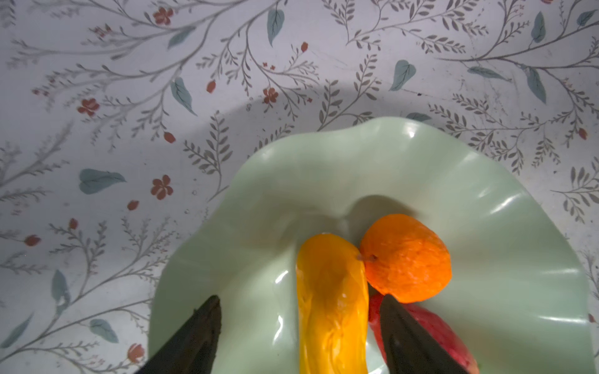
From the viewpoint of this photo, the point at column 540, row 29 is 0.201 m away.
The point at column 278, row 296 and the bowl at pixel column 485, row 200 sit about 0.145 m from each other.
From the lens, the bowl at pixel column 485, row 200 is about 0.125 m away.
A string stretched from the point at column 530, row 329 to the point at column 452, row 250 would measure 0.054 m.
